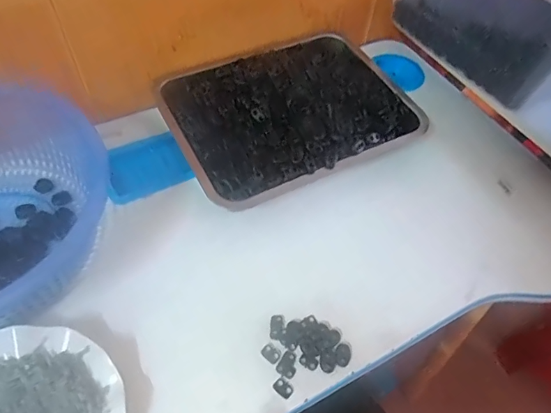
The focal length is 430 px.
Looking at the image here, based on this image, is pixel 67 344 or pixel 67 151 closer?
pixel 67 344

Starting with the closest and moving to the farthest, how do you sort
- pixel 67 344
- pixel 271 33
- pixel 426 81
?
pixel 67 344, pixel 271 33, pixel 426 81

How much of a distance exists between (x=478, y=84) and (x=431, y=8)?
0.120 metres

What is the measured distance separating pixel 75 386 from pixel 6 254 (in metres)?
0.183

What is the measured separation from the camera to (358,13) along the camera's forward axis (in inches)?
26.73

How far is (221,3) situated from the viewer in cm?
55.5

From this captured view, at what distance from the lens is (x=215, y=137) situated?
532 millimetres

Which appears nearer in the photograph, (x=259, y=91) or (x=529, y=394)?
(x=259, y=91)

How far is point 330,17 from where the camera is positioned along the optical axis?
65.6 cm

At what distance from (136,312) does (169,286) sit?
50 millimetres

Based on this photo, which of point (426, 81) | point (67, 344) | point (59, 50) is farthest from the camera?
point (426, 81)

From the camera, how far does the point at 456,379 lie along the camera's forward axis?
1099 mm

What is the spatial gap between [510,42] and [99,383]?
575 mm

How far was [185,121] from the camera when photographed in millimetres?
542

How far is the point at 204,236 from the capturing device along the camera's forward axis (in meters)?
0.557

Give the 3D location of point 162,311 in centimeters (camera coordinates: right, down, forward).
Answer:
(-13.3, 12.3, 50.0)

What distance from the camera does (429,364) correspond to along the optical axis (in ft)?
2.872

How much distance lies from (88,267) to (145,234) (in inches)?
3.10

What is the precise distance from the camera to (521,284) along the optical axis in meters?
0.564

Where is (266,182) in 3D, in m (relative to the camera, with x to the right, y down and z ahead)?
(-0.010, -0.028, 0.492)

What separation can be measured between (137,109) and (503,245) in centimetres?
52.7

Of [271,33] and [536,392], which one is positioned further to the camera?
[536,392]

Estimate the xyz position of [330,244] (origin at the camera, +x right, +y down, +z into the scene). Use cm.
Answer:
(7.9, 5.4, 60.9)
